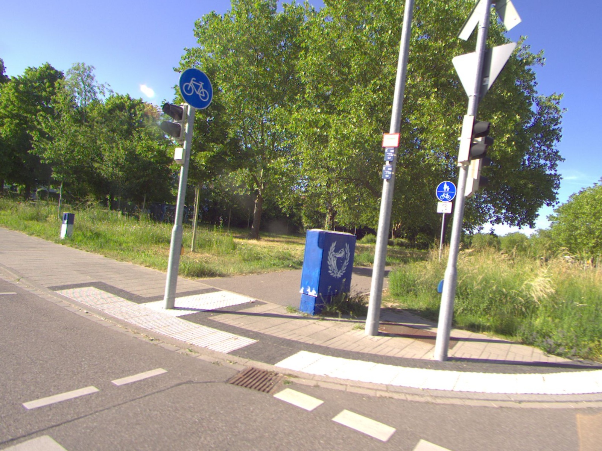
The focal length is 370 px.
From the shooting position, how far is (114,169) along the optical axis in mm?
29287

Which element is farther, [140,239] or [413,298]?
[140,239]

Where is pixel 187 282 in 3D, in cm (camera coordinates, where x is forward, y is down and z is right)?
(808, 118, -243)

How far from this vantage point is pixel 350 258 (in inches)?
274

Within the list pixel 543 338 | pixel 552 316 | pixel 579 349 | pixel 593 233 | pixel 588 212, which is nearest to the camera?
pixel 579 349

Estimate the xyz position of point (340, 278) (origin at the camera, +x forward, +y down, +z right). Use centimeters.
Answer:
(679, 95, 73)

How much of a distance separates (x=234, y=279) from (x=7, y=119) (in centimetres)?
3214

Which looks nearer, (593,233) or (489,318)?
(489,318)

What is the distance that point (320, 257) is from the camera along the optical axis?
20.5ft

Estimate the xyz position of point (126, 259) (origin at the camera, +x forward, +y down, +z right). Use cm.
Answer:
(1014, 88, -463)

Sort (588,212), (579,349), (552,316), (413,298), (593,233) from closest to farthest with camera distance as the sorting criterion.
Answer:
(579,349), (552,316), (413,298), (588,212), (593,233)

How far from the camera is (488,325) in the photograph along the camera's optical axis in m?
6.42

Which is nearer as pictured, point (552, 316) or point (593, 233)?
point (552, 316)

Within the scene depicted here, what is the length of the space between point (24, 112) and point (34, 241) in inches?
1104

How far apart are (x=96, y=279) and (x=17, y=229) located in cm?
956

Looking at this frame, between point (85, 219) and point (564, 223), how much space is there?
55.9m

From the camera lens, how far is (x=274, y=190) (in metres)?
17.2

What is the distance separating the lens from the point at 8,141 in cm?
2581

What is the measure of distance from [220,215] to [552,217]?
49.0 meters

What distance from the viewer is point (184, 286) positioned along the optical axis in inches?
303

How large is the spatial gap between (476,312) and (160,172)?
22716mm

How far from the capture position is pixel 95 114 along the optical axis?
3787cm

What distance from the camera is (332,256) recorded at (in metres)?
6.47
